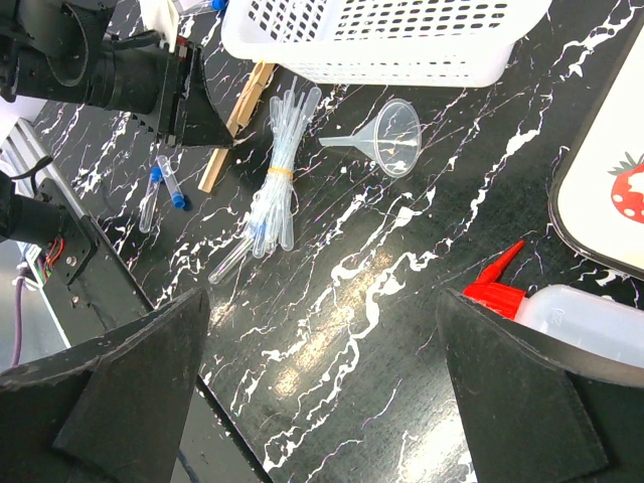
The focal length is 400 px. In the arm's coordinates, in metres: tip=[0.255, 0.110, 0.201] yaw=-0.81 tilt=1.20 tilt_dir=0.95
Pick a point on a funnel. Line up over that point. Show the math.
Funnel: pixel (389, 140)
Spot straight below the gripper: (426, 331)
Gap right in the image ≈ -0.013 m
Gap up in the image ≈ 0.162 m
Image right, in the arm's axes = (cos(yaw), sin(yaw)) = (cos(-0.81), sin(-0.81)) = (0.689, -0.724)
Image up, in the arm's axes = (-sin(yaw), cos(yaw)) = (0.724, 0.689)
Move = gap right * image right + gap up * image up = -0.013 * (0.689, -0.724) + 0.162 * (0.724, 0.689) = (0.108, 0.121) m
Goal = tip + move = (0.255, 0.110) + (0.108, 0.121) = (0.363, 0.231) m
Length of the move = sqrt(0.108^2 + 0.121^2) = 0.162 m
Already lined up (within 0.02 m)? 0.162 >= 0.02, so no
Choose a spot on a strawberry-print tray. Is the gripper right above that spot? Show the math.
Strawberry-print tray: pixel (598, 188)
Spot straight below the gripper: (426, 331)
Gap right in the image ≈ 0.132 m
Gap up in the image ≈ 0.094 m
Image right, in the arm's axes = (cos(yaw), sin(yaw)) = (cos(-0.81), sin(-0.81)) = (0.689, -0.724)
Image up, in the arm's axes = (-sin(yaw), cos(yaw)) = (0.724, 0.689)
Move = gap right * image right + gap up * image up = 0.132 * (0.689, -0.724) + 0.094 * (0.724, 0.689) = (0.159, -0.031) m
Goal = tip + move = (0.255, 0.110) + (0.159, -0.031) = (0.414, 0.079) m
Length of the move = sqrt(0.159^2 + (-0.031)^2) = 0.162 m
Lined up (within 0.02 m)? 0.162 >= 0.02, so no
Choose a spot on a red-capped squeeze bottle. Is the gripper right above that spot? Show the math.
Red-capped squeeze bottle: pixel (596, 324)
Spot straight below the gripper: (426, 331)
Gap right in the image ≈ 0.108 m
Gap up in the image ≈ -0.004 m
Image right, in the arm's axes = (cos(yaw), sin(yaw)) = (cos(-0.81), sin(-0.81)) = (0.689, -0.724)
Image up, in the arm's axes = (-sin(yaw), cos(yaw)) = (0.724, 0.689)
Move = gap right * image right + gap up * image up = 0.108 * (0.689, -0.724) + (-0.004) * (0.724, 0.689) = (0.072, -0.081) m
Goal = tip + move = (0.255, 0.110) + (0.072, -0.081) = (0.327, 0.029) m
Length of the move = sqrt(0.072^2 + (-0.081)^2) = 0.108 m
Lined up (within 0.02 m)? 0.108 >= 0.02, so no
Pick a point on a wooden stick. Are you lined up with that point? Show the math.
Wooden stick: pixel (249, 98)
Spot straight below the gripper: (426, 331)
Gap right in the image ≈ -0.176 m
Gap up in the image ≈ 0.266 m
Image right, in the arm's axes = (cos(yaw), sin(yaw)) = (cos(-0.81), sin(-0.81)) = (0.689, -0.724)
Image up, in the arm's axes = (-sin(yaw), cos(yaw)) = (0.724, 0.689)
Move = gap right * image right + gap up * image up = -0.176 * (0.689, -0.724) + 0.266 * (0.724, 0.689) = (0.071, 0.311) m
Goal = tip + move = (0.255, 0.110) + (0.071, 0.311) = (0.326, 0.421) m
Length of the move = sqrt(0.071^2 + 0.311^2) = 0.319 m
Lined up (within 0.02 m)? 0.319 >= 0.02, so no
